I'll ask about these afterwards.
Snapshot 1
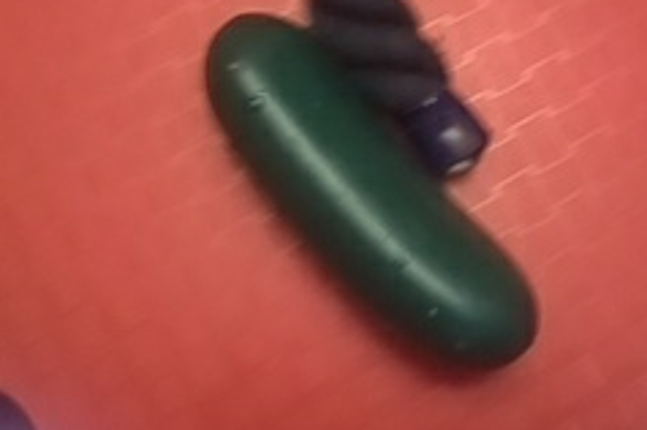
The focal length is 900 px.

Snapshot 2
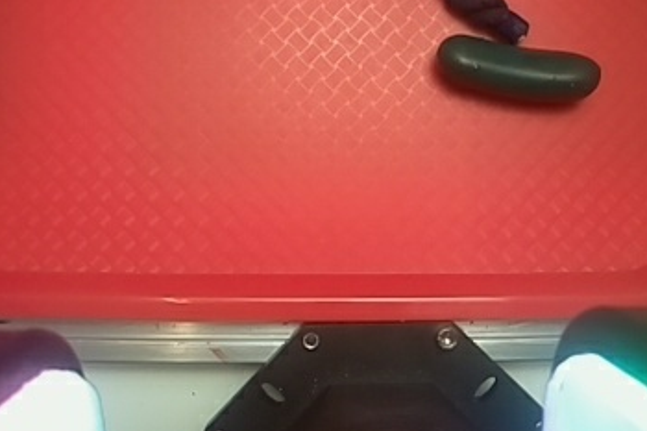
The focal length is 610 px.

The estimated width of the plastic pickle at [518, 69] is 2.3 cm.
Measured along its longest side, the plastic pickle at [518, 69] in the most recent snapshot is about 7.4 cm.
